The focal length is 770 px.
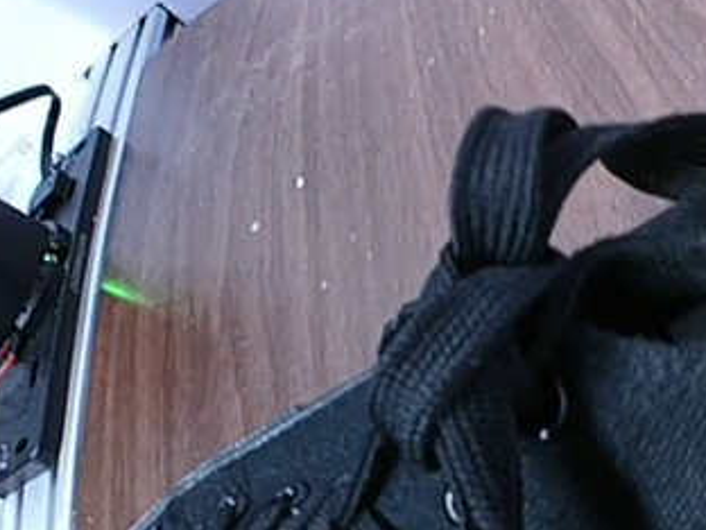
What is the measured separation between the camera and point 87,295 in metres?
0.34

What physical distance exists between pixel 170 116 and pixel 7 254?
0.10 m

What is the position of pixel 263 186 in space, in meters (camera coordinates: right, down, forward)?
(-0.033, -0.029, 0.280)

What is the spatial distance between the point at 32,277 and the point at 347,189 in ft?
0.57

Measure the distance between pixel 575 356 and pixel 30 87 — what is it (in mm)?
543

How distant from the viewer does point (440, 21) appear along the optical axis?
0.26m

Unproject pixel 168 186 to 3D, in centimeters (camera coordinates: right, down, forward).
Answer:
(-8.2, -3.5, 33.6)

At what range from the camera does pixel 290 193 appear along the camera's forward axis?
26.6 centimetres

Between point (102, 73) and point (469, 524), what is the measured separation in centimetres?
47.6

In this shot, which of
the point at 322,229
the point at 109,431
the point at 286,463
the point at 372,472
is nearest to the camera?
the point at 372,472

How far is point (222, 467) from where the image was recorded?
0.548ft

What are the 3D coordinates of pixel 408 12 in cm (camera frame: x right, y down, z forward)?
(1.8, -9.5, 27.8)

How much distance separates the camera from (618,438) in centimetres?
8.4

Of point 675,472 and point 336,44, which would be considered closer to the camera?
point 675,472

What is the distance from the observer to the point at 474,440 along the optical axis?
81 millimetres

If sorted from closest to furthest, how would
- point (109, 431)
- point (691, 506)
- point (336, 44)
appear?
1. point (691, 506)
2. point (109, 431)
3. point (336, 44)

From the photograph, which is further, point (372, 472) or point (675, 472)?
point (372, 472)

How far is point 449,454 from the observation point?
0.269 ft

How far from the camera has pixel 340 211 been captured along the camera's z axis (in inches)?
9.53

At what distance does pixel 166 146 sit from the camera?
36.0 centimetres

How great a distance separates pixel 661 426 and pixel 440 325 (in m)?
0.03

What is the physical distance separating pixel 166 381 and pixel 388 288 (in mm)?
98
